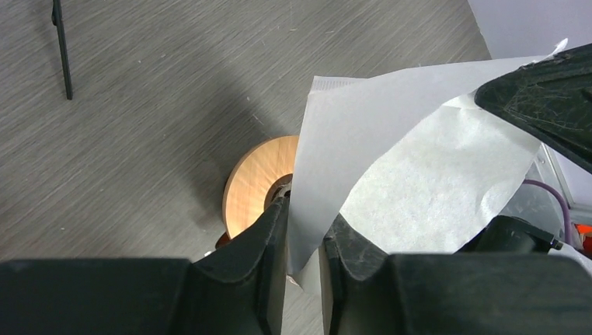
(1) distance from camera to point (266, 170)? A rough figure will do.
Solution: Around 28 centimetres
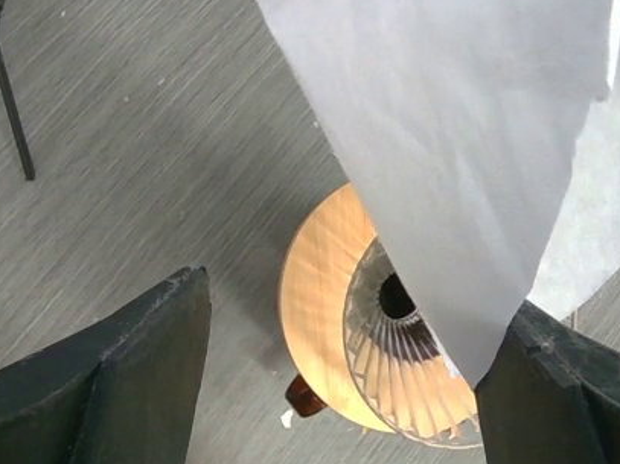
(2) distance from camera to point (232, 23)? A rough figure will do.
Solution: Around 38 centimetres
